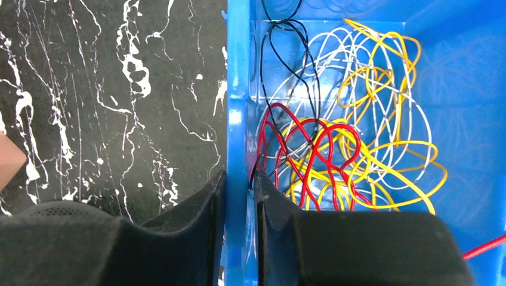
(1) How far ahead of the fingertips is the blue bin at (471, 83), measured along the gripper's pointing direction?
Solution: The blue bin at (471, 83): 4.4 cm.
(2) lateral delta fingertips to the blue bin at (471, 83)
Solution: Best guess: 14.0 cm to the right.
